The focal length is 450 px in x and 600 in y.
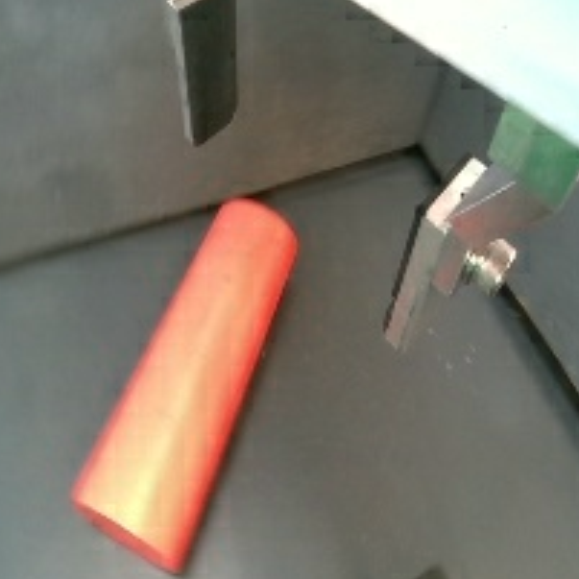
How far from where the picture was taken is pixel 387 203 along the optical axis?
0.33m

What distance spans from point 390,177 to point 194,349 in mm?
191

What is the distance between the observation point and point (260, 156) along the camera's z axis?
0.31 metres

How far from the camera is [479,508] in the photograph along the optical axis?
0.740 ft

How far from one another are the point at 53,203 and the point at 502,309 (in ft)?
0.94

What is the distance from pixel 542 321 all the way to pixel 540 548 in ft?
0.32

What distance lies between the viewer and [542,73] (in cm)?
6.5

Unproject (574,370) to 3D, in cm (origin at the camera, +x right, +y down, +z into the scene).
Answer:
(15.6, 3.3, 25.2)

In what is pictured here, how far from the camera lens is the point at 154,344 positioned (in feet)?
0.75

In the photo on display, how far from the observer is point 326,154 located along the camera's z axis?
0.33m

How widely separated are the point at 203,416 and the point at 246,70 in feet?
0.59

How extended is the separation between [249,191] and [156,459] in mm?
164

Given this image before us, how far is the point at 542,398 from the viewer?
0.844 feet

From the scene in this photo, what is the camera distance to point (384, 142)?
33.8 centimetres

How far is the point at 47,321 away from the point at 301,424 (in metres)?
0.16

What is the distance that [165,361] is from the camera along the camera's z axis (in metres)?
0.22

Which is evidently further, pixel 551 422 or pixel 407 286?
pixel 551 422

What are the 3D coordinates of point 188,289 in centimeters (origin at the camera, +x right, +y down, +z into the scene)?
(-5.4, 0.0, 24.0)

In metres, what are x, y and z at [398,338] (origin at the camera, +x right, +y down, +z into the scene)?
(0.033, 0.011, 0.137)

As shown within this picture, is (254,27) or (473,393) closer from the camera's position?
(473,393)

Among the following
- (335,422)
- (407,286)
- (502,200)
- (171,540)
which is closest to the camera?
(502,200)

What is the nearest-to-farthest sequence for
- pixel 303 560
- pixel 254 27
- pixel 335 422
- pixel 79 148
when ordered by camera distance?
pixel 303 560, pixel 335 422, pixel 79 148, pixel 254 27

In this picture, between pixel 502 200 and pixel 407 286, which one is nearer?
pixel 502 200
